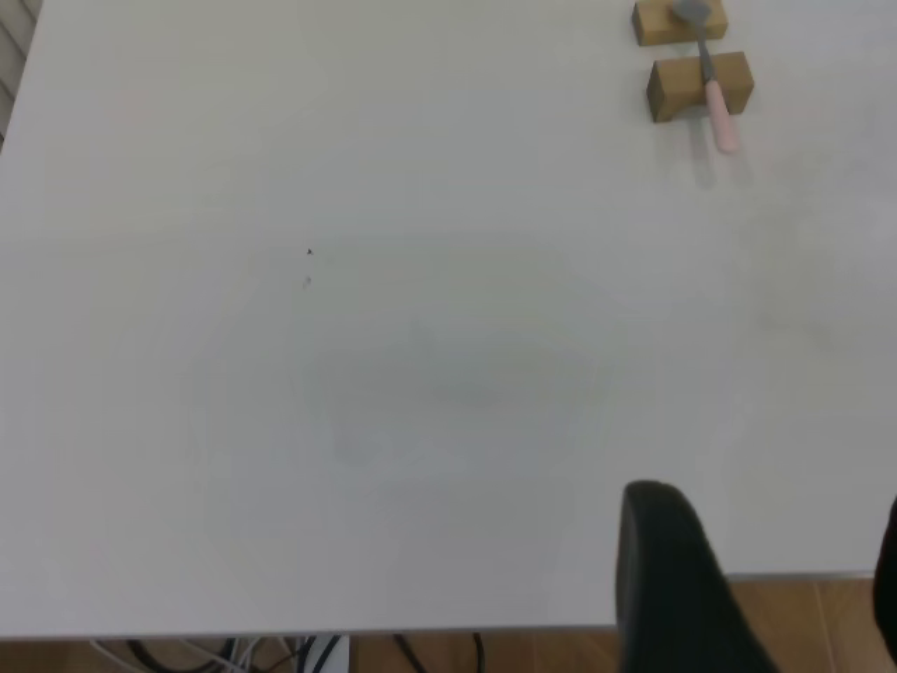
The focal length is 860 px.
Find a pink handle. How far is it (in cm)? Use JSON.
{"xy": [723, 129], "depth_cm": 54.4}
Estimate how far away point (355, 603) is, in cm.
44.9
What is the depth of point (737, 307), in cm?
51.8
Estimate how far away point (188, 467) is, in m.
0.48
